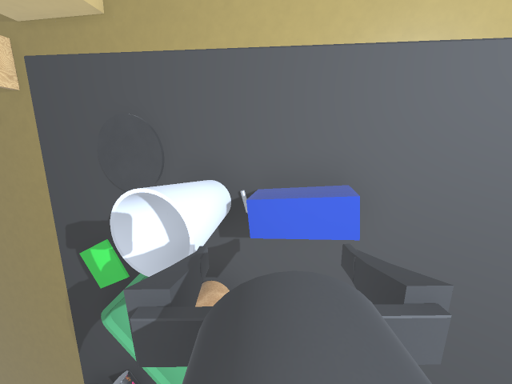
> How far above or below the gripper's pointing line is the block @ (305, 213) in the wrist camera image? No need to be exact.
up: 10 mm
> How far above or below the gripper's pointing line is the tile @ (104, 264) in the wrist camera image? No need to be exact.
down: 109 mm
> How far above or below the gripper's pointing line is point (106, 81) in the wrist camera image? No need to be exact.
up: 143 mm
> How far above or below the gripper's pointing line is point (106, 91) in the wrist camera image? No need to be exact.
up: 131 mm
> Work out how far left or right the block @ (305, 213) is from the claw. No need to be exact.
right: 30 mm
